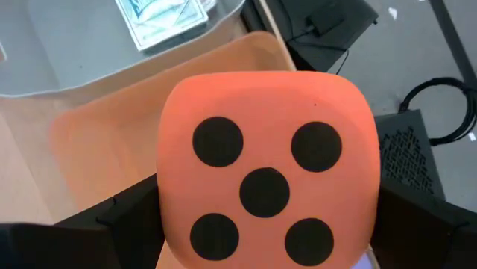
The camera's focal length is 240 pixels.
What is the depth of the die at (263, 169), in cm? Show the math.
Physical size ≈ 7.2 cm
Edge pixels: (157, 170), (379, 169)
Size in pixels = √((379 - 157)² + (170 - 169)²) = 222 px
Distance from the camera = focal length · physical size / size in pixels = 240 · 7.2 / 222 = 7.8 cm
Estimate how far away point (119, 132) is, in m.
0.237
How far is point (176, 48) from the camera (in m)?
0.185
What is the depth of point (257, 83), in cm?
7.6
